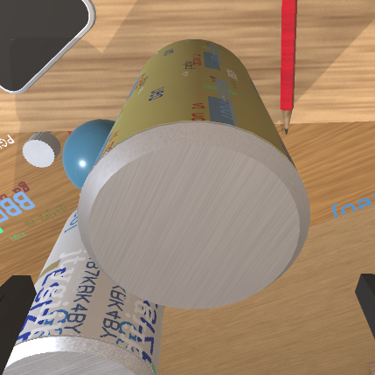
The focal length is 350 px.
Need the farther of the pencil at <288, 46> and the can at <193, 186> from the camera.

The pencil is deeper.

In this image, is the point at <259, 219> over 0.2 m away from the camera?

No.

